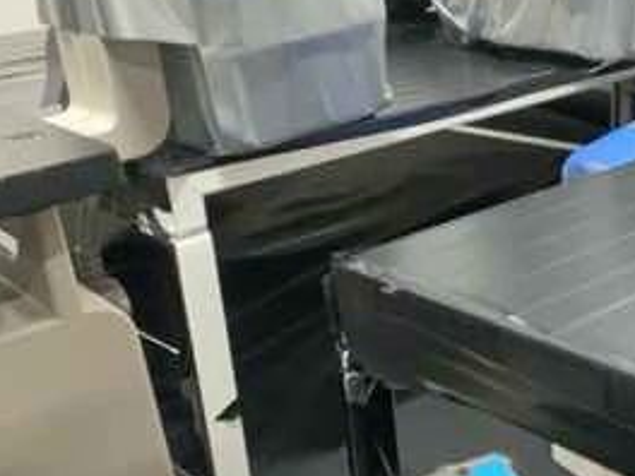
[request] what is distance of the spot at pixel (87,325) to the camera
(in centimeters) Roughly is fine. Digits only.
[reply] 35
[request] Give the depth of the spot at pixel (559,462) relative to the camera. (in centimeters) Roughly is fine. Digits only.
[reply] 46
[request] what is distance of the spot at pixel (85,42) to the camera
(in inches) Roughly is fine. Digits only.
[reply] 15
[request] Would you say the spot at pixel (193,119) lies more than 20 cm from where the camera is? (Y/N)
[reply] Y.
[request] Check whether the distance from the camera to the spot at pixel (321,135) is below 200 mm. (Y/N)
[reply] N.
